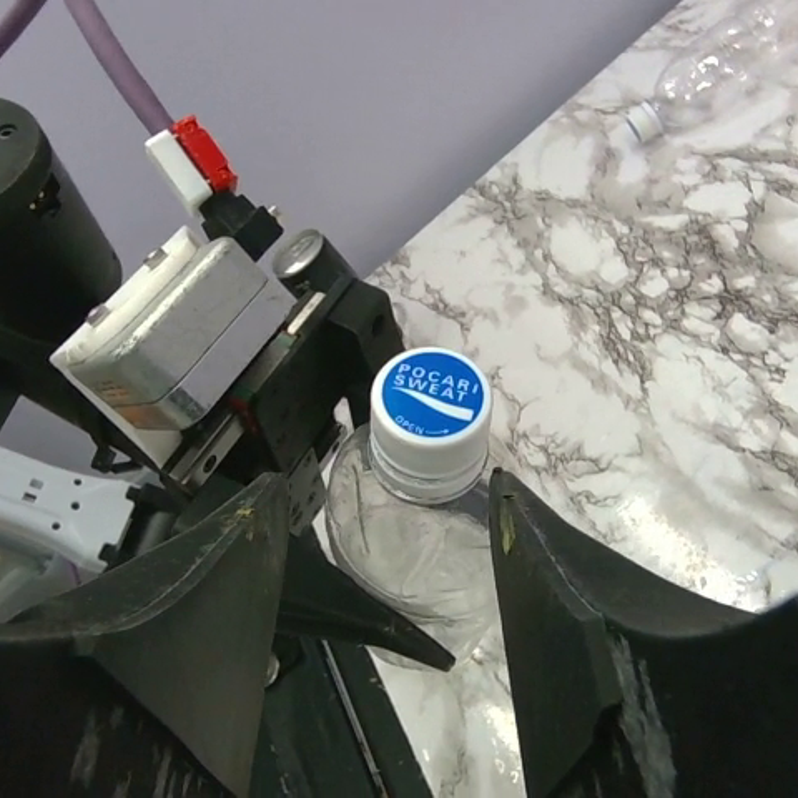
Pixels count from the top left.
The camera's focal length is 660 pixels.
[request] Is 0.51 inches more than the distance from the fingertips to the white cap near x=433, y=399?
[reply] No
